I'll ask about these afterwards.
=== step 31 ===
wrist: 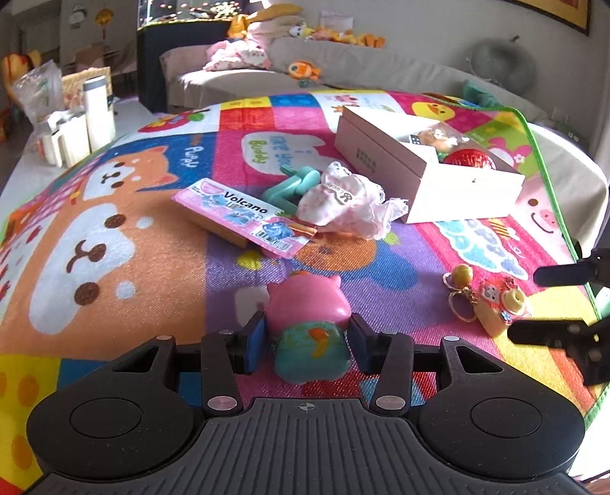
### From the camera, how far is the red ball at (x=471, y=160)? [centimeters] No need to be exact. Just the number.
28

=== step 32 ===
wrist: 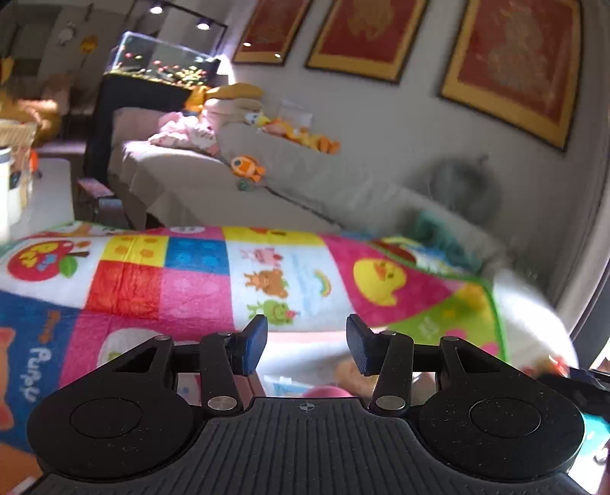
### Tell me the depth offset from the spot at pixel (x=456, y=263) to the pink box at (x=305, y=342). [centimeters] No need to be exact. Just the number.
-51

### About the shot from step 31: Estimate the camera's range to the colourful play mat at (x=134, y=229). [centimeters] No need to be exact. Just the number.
22

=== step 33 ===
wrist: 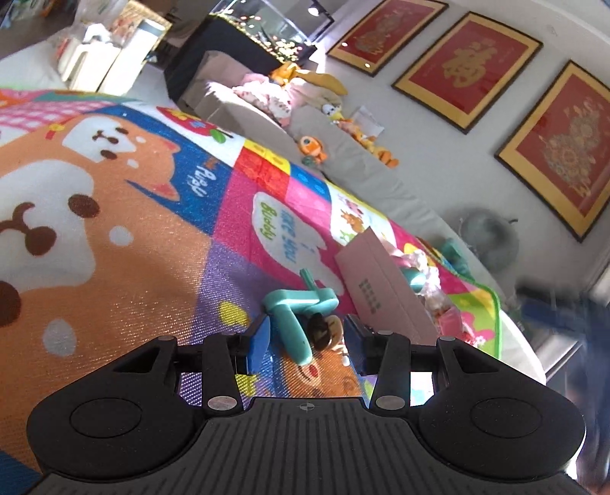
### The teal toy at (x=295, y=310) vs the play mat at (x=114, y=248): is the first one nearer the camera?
no

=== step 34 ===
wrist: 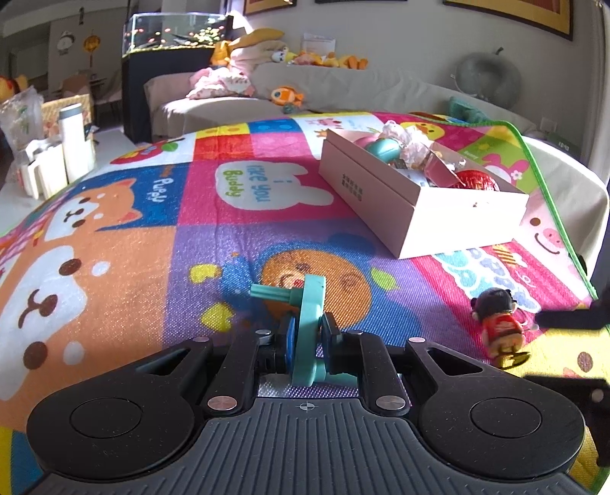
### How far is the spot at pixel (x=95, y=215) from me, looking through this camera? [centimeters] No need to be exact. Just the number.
24

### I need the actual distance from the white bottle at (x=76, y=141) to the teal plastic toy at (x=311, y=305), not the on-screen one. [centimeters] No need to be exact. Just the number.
74

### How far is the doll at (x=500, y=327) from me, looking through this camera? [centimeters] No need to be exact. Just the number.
15

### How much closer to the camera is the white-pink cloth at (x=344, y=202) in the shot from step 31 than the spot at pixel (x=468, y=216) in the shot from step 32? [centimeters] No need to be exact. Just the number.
80

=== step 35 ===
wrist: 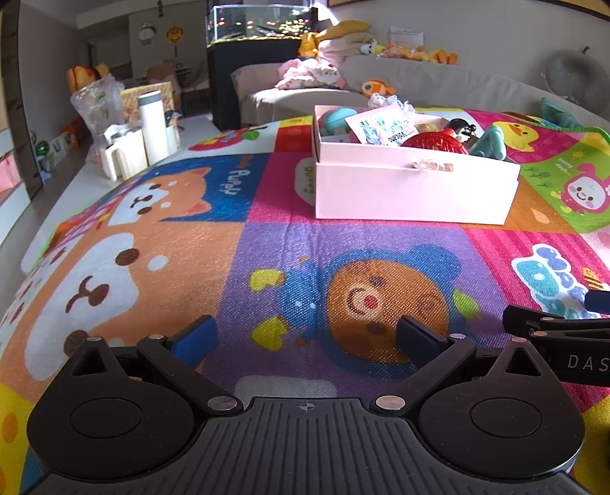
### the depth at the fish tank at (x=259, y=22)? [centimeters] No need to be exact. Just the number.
184

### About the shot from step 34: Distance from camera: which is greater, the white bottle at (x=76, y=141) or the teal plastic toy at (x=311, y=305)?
white bottle

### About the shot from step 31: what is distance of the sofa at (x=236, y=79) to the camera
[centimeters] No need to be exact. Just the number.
130

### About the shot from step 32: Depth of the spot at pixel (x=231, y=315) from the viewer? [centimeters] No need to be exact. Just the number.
36

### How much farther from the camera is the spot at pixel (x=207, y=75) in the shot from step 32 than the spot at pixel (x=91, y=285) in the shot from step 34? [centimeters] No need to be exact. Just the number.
187

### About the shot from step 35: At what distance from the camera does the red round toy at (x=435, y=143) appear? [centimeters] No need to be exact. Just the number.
22

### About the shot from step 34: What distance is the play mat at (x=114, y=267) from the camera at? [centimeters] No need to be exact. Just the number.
19

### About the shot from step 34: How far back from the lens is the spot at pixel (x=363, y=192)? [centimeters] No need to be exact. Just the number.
28

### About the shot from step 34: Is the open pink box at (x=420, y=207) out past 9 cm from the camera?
yes

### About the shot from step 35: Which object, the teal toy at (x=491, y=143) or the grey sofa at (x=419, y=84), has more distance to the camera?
grey sofa

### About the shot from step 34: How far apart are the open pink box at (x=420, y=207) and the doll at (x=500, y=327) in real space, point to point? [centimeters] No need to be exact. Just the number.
11

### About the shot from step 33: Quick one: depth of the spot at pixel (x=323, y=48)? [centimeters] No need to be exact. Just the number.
220

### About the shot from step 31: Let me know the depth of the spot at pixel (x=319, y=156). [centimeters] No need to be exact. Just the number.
37

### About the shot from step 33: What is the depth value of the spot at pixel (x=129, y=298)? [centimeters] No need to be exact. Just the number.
12

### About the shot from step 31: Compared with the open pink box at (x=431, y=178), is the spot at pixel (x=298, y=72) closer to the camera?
no

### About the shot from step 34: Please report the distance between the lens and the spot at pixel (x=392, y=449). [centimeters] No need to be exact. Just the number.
5

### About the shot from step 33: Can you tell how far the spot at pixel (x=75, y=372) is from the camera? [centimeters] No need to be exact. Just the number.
8

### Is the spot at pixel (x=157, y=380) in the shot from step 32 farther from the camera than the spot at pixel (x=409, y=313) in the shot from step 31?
no

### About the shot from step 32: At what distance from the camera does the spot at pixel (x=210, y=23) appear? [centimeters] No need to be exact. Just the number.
187

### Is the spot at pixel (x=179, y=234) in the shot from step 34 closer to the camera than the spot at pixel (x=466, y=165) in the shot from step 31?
yes

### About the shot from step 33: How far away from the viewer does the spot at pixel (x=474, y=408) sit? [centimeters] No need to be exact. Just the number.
5

